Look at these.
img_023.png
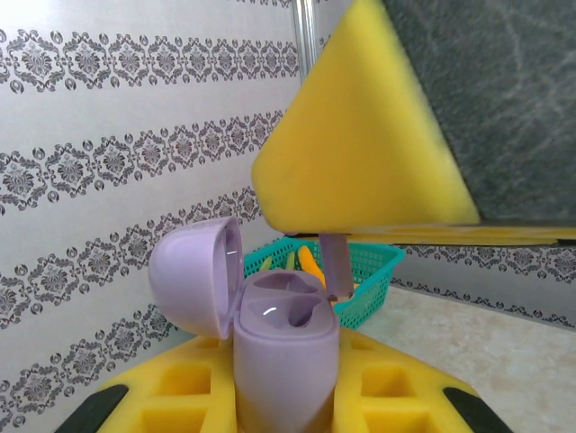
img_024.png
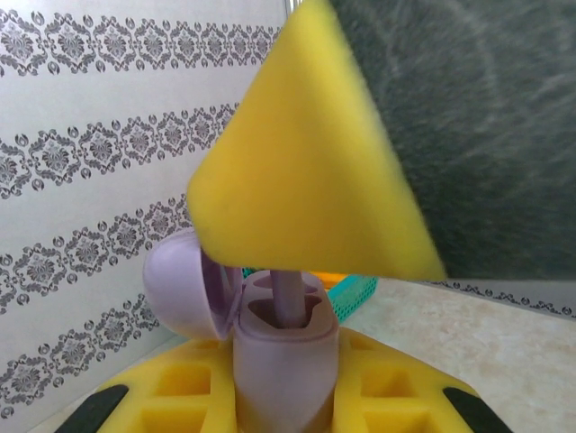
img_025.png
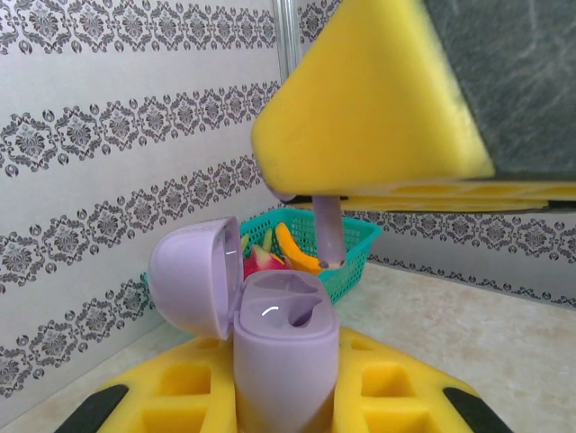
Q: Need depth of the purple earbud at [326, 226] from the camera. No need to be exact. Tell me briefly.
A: Estimated at 0.08 metres.
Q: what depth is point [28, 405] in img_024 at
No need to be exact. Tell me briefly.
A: Roughly 0.46 metres from the viewpoint.
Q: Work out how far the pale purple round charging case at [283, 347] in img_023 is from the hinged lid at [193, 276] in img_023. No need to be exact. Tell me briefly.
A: roughly 0.02 metres
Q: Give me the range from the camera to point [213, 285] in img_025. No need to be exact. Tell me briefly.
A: Around 0.07 metres.
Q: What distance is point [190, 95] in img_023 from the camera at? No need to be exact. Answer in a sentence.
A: It's roughly 0.59 metres from the lens.
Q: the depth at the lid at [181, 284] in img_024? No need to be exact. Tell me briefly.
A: Roughly 0.06 metres.
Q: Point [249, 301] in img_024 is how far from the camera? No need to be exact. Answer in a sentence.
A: That's 0.07 metres.
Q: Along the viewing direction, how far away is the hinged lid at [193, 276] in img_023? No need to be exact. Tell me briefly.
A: Close to 0.06 metres.
